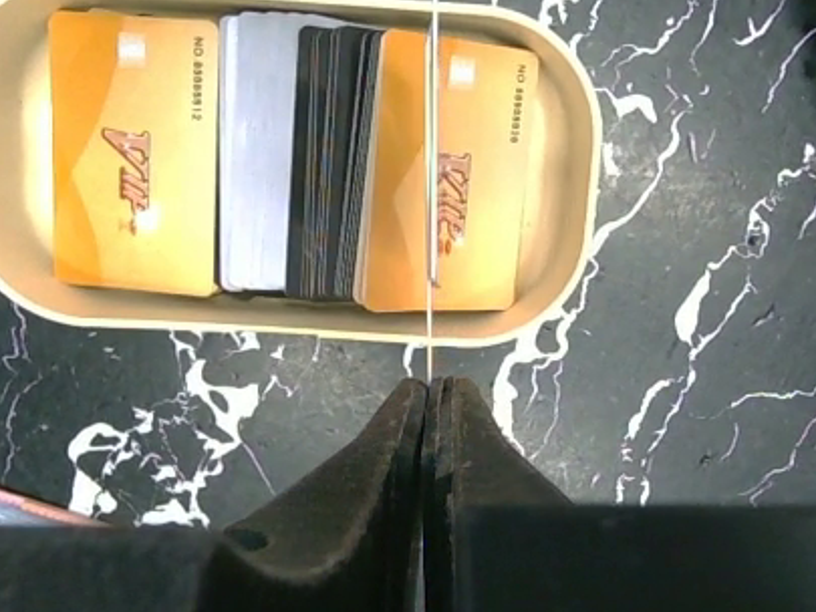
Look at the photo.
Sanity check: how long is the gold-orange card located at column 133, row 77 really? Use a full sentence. Measured along its longest side, the gold-orange card located at column 133, row 77 is about 3.3 inches.
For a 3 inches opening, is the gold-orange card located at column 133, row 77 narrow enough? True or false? true
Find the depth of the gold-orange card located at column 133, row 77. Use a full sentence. The camera sees the gold-orange card located at column 133, row 77 at a depth of 9.6 inches.
